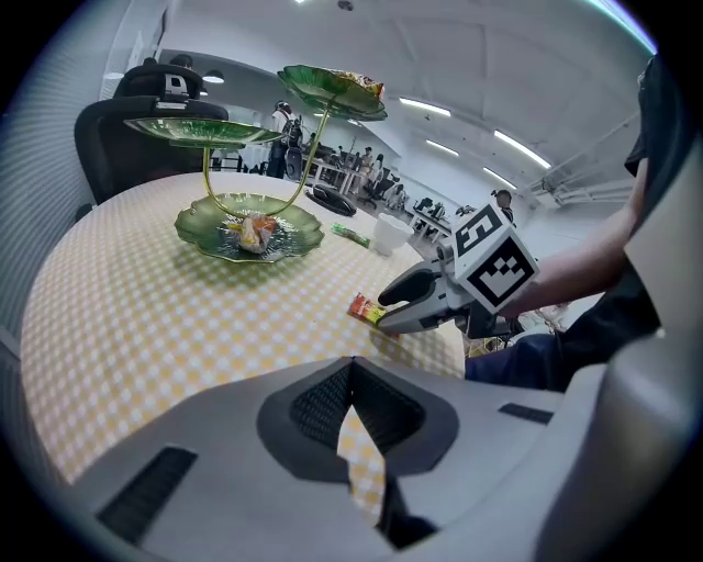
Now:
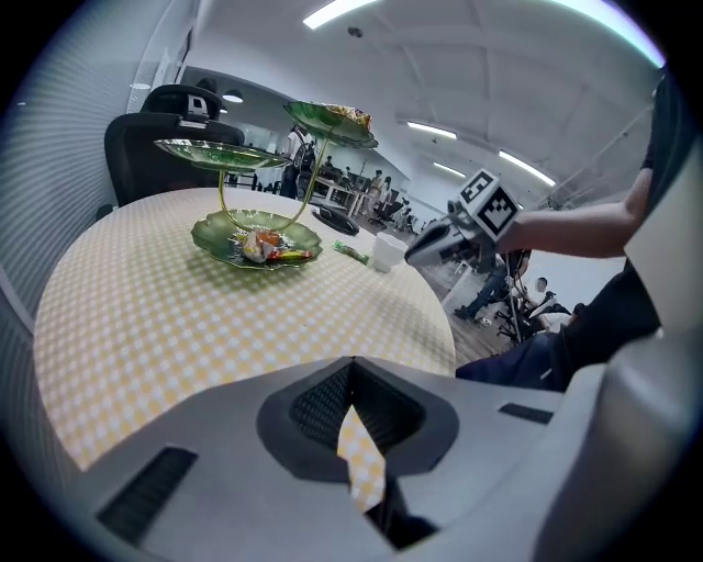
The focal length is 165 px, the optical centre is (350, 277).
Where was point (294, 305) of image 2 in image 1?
[299, 298]
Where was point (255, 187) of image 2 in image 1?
[240, 169]
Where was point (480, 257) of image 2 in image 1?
moved
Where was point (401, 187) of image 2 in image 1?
[392, 164]
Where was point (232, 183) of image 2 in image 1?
[216, 167]
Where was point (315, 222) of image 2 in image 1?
[310, 203]
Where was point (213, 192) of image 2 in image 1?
[198, 177]
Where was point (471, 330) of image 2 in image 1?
hidden
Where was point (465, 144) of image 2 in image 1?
[459, 122]
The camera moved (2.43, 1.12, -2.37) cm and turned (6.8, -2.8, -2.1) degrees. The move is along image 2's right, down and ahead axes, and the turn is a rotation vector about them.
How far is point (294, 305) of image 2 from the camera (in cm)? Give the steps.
Same point in image 1: (299, 298)
Lens distortion: small
Without the rotation = (299, 298) rotated by (-6.8, 2.8, 2.1) degrees = (306, 316)
Disparity in x = 306 - 294 = 12 px
Pixels from centre = 306 - 350 = -44 px
Depth = (focal length * move right - pixels from centre * move ahead) / disparity = (165 * 2.43 - (-44) * (-2.37)) / 12 = (400.95 - 104.28) / 12 = 296.67 / 12 = 24.7 cm
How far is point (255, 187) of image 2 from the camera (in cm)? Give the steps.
Same point in image 1: (240, 169)
Lens distortion: too large to triangulate
Depth by eye: about 255.0 cm
